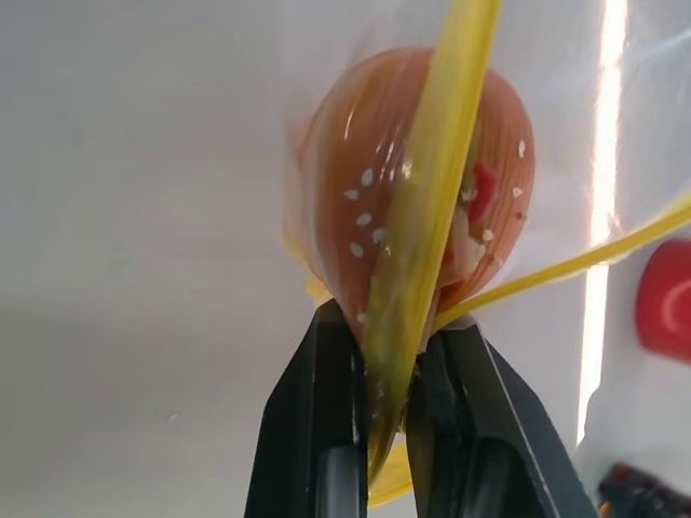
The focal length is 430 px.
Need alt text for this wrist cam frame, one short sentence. A black gripper holds a yellow-edged item with a seeded bun-like shape on it over a pale surface.
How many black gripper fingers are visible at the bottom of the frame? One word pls Two
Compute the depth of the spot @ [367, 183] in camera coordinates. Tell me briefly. About 6.5 centimeters from the camera.
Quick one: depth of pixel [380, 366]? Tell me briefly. Maybe 6.7 centimeters.
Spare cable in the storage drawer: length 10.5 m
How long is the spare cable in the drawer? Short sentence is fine The spare cable is 10.5 m long.
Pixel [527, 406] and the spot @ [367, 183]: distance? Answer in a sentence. That's roughly 4.1 centimeters.
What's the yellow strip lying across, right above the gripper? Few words the brown bun-like item
